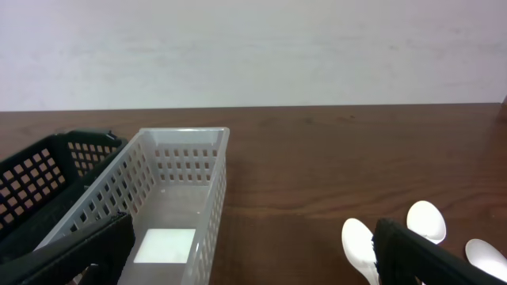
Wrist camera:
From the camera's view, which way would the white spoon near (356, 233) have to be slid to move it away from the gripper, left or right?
Right.

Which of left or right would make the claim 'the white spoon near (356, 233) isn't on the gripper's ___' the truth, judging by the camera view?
Left.

